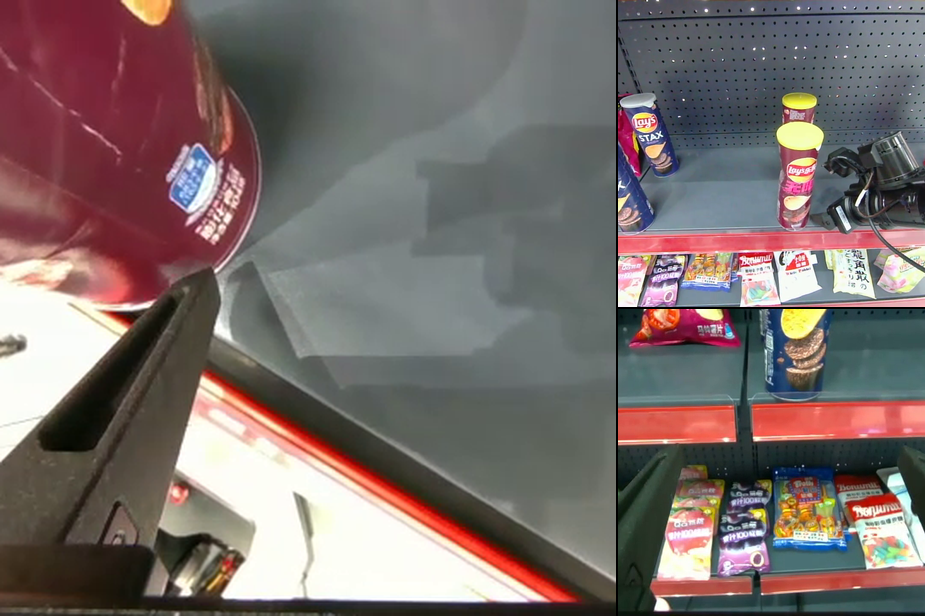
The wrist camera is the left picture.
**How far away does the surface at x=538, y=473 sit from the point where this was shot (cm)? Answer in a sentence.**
The distance from the camera to the surface at x=538, y=473 is 13.9 cm.

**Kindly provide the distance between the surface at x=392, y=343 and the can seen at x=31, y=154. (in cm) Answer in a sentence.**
The real-world distance between the surface at x=392, y=343 and the can seen at x=31, y=154 is approximately 9.0 cm.

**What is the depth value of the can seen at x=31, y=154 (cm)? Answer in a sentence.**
The camera is separated from the can seen at x=31, y=154 by 8.2 cm.

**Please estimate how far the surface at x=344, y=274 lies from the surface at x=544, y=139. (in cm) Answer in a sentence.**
The direct distance between the surface at x=344, y=274 and the surface at x=544, y=139 works out to 6.5 cm.

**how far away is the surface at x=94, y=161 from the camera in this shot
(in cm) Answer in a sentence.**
By my estimate, the surface at x=94, y=161 is 9.4 cm from the camera.

